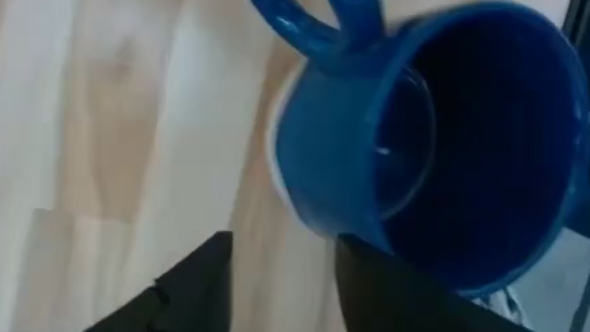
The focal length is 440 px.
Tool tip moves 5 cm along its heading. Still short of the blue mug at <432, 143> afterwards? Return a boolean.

True

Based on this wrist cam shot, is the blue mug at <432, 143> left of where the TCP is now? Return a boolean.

False

